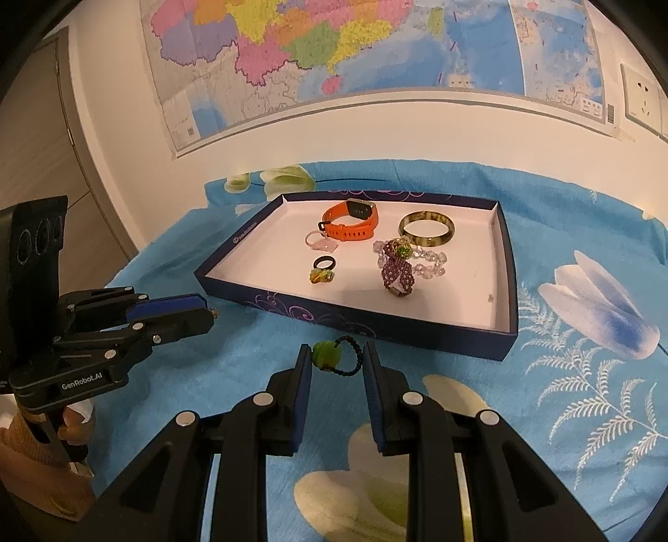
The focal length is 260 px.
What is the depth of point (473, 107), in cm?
24.0
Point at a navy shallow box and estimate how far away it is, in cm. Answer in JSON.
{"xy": [464, 311], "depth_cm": 18.1}
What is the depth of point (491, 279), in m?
0.20
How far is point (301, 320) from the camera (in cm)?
21.2
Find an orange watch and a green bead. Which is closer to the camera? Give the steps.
Orange watch: at (363, 209), depth ≈ 29.8 cm
Green bead: at (325, 356), depth ≈ 12.1 cm
Compare the depths: 12.1 < 29.8
Answer: green bead
